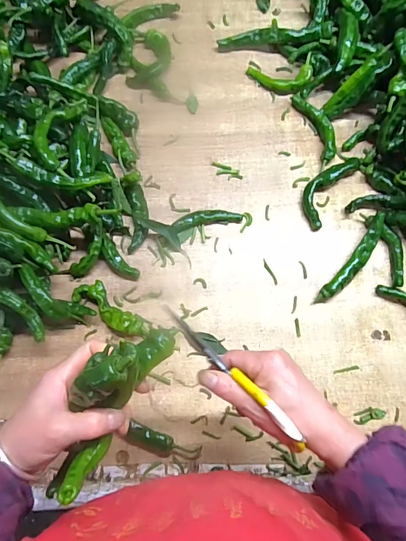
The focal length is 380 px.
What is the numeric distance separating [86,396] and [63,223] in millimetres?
278

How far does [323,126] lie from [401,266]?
24.3cm

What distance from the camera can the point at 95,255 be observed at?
0.528 metres

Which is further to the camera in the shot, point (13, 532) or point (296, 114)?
point (296, 114)

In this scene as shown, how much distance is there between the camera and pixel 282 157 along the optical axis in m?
0.600

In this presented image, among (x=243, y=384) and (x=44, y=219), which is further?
(x=44, y=219)

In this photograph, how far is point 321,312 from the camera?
539 mm

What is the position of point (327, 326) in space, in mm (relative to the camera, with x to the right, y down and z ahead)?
(175, 78, 536)

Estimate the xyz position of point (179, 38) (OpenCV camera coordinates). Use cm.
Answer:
(-4.0, -39.7, 65.5)

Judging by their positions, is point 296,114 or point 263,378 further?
point 296,114

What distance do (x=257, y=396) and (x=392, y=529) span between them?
0.445ft

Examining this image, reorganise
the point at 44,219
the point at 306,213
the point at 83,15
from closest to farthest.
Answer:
the point at 44,219, the point at 306,213, the point at 83,15

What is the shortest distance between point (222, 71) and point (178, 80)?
0.077m

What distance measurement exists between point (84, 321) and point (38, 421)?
232 mm

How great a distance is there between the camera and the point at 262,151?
1.977ft

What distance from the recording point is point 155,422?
19.76 inches

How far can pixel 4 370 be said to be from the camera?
20.08 inches

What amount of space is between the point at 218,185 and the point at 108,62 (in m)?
0.265

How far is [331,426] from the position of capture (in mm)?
323

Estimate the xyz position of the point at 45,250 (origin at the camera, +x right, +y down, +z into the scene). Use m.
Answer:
(-0.210, -0.027, 0.510)

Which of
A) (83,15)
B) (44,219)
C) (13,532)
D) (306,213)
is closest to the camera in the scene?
(13,532)

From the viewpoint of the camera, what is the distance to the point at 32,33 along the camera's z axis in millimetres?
644

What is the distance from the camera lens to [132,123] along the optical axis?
58.8cm
